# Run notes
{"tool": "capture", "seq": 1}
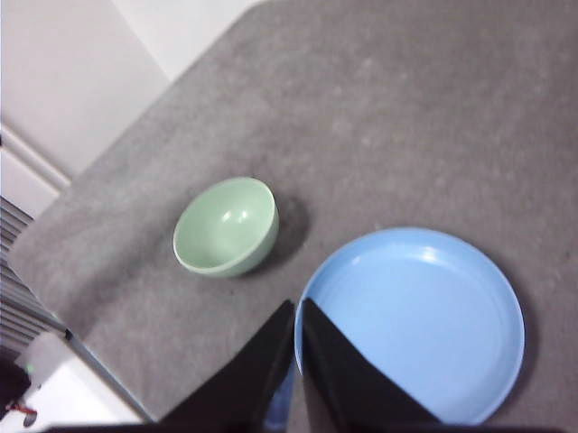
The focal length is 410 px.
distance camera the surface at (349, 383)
7.7 centimetres
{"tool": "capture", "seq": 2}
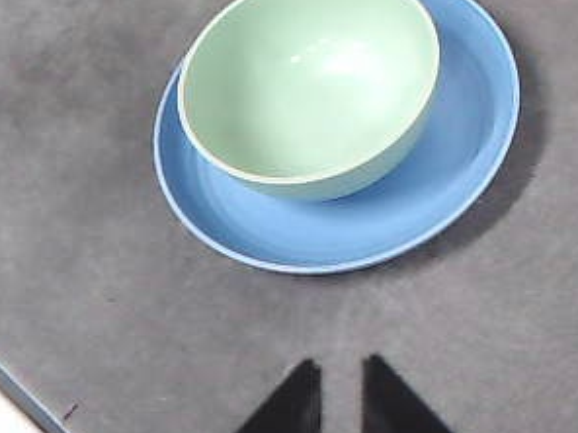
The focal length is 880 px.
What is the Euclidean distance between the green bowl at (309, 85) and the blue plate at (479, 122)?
9.8 centimetres
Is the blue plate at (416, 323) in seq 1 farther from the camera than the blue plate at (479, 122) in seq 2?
Nope
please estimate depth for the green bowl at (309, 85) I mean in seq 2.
48.8 centimetres
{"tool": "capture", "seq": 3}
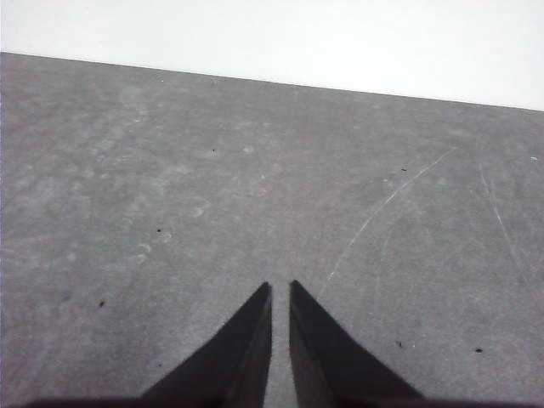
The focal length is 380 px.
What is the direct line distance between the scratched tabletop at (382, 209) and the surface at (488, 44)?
43.9 centimetres
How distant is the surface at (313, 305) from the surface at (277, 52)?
61.7 centimetres
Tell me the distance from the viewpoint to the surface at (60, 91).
55.1 centimetres
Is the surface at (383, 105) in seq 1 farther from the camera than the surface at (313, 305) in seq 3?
Yep
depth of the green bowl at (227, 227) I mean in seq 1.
54.9 centimetres
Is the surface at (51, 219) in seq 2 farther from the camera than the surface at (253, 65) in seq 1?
Nope
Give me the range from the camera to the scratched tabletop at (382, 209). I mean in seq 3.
38.0 centimetres
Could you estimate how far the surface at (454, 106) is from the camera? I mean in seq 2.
45.7 centimetres
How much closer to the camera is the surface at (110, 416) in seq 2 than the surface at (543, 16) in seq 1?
12.4 centimetres
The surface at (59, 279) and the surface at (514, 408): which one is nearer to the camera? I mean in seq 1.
The surface at (514, 408)
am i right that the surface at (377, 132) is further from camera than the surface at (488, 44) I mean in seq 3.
Nope
